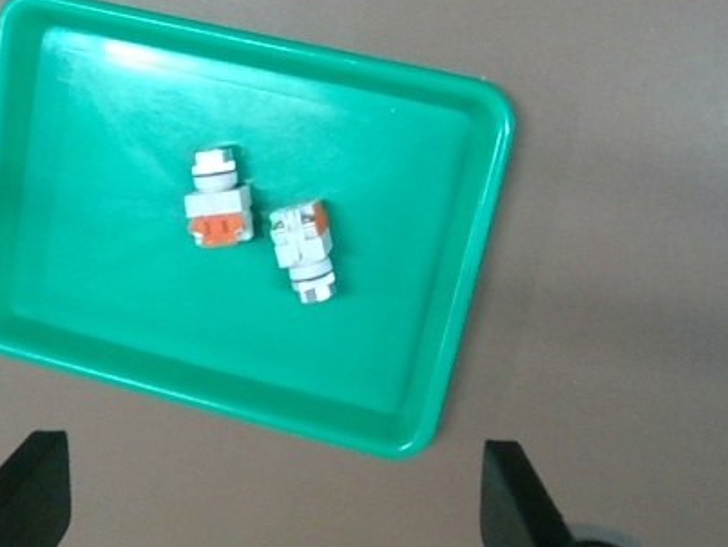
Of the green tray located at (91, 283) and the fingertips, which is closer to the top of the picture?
the green tray located at (91, 283)
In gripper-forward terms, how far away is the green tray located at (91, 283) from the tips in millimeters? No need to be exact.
339 mm
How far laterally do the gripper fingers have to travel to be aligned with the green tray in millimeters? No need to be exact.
left by 155 mm
